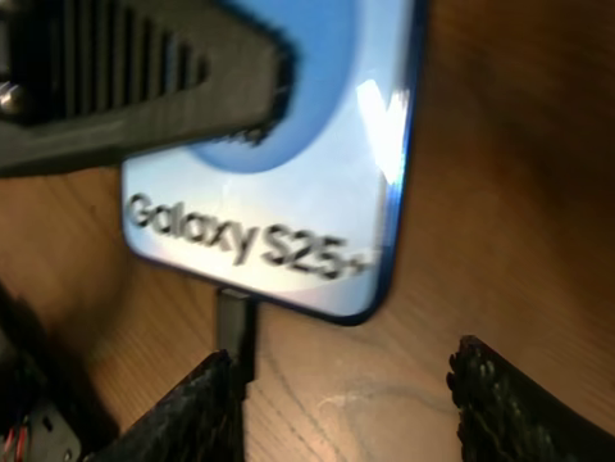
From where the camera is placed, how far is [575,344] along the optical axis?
239mm

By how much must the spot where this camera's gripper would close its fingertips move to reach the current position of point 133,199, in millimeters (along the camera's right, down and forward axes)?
(-47, -42, 9)

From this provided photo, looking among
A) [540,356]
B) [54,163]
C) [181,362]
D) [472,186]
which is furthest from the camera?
[181,362]

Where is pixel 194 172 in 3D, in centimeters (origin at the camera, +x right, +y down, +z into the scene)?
(-2.5, -1.3, 9.4)

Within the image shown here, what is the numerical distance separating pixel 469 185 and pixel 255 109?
9.70 inches

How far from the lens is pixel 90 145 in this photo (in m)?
0.089

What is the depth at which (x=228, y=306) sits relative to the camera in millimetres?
100

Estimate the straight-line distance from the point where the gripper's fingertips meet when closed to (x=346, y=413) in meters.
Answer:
0.213

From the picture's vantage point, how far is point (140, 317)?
14.89 inches

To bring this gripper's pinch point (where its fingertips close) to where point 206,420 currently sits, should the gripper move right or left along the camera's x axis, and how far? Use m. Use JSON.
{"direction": "left", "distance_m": 0.024}

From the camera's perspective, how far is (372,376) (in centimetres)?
28.4

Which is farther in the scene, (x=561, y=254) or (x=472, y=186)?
(x=472, y=186)

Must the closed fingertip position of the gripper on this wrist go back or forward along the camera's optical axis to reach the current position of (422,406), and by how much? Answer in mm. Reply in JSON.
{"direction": "forward", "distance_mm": 172}

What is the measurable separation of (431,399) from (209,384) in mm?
223

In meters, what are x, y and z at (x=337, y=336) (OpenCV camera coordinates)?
(0.022, 0.077, 0.301)

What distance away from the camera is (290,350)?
31.3 cm

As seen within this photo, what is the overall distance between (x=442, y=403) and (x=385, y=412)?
0.127 ft

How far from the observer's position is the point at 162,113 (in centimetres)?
8.2

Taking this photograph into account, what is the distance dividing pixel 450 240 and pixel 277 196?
0.742ft

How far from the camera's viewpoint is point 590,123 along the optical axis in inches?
10.46

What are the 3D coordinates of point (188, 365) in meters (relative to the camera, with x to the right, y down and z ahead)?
(-0.096, 0.110, 0.346)

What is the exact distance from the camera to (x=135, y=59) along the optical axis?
0.272 feet

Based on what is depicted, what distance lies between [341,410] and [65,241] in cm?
33.2

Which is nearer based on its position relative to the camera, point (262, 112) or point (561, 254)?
point (262, 112)

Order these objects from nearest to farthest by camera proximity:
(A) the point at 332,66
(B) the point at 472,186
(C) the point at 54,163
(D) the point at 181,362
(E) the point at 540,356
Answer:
1. (A) the point at 332,66
2. (C) the point at 54,163
3. (E) the point at 540,356
4. (B) the point at 472,186
5. (D) the point at 181,362

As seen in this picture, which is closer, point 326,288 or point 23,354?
point 326,288

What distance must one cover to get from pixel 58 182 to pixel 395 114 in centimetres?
49.0
